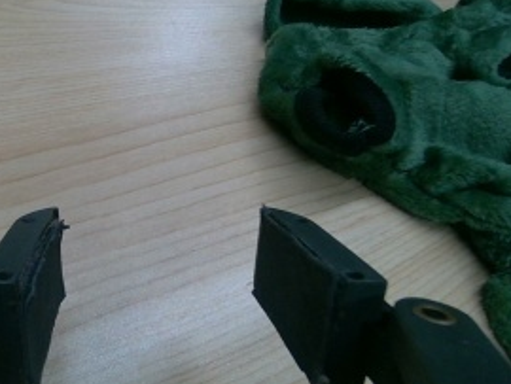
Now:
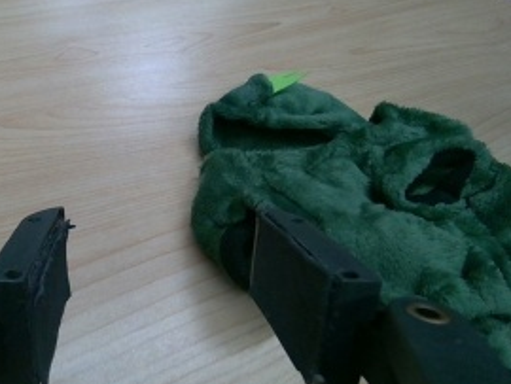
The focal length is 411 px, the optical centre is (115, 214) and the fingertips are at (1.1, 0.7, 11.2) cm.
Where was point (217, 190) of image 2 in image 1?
[288, 60]
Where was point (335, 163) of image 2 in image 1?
[416, 44]
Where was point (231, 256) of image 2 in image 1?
[306, 114]
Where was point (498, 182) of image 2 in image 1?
out of view
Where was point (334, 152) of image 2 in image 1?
[414, 33]
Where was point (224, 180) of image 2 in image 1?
[295, 52]
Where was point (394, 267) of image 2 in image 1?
[484, 135]
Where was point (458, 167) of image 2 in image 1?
out of view
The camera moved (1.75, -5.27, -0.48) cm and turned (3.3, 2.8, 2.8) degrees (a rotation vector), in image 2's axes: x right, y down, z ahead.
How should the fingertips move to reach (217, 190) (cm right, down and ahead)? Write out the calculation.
In image 1: (288, 60)
Lens distortion: small
With the camera's turn undone = (288, 60) rotated by (-3.3, -2.8, -2.8) degrees = (255, 82)
Shift in y = 82 - 190 = -108 px
Pixels from centre = 82 - 214 = -132 px
Depth = (focal length · move down - pixels from centre · move ahead) / shift = (411 · (-5.27) - (-132) · (-0.48)) / (-108) = (-2165.97 - 63.36) / (-108) = -2229.33 / (-108) = 20.6 cm
Right of the camera = (x - centre x) · depth / focal length = (217 - 115) · 20.6 / 411 = 5.1 cm
Down from the camera = (y - centre y) · depth / focal length = (190 - 214) · 20.6 / 411 = -1.2 cm
Offset = (right, down, depth) - fingertips = (5.1, -1.2, 20.6) - (1.1, 0.7, 11.2) = (4.0, -1.9, 9.4) cm
Between the fingers? no
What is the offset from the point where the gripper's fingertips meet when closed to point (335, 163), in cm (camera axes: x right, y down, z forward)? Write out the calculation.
In image 1: (416, 44)
Lens distortion: small
With the camera's turn undone = (416, 44) rotated by (-3.3, -2.8, -2.8) degrees = (373, 63)
Shift in y = 63 - 163 = -100 px
Pixels from centre = 63 - 214 = -151 px
Depth = (focal length · move down - pixels from centre · move ahead) / shift = (411 · (-5.27) - (-151) · (-0.48)) / (-100) = (-2165.97 - 72.48) / (-100) = -2238.45 / (-100) = 22.4 cm
Right of the camera = (x - centre x) · depth / focal length = (335 - 115) · 22.4 / 411 = 12.0 cm
Down from the camera = (y - centre y) · depth / focal length = (163 - 214) · 22.4 / 411 = -2.8 cm
Offset = (right, down, depth) - fingertips = (12.0, -2.8, 22.4) - (1.1, 0.7, 11.2) = (10.9, -3.5, 11.2) cm
Between the fingers? no
